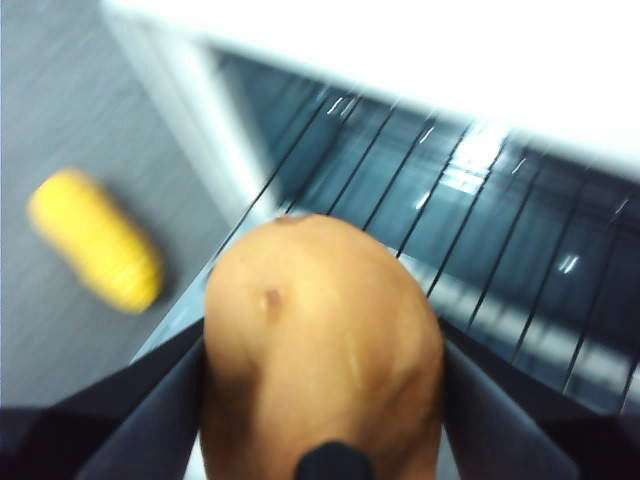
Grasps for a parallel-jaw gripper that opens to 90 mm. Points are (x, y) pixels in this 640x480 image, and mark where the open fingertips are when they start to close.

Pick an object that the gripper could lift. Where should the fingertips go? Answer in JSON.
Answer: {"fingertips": [[72, 277], [147, 215]]}

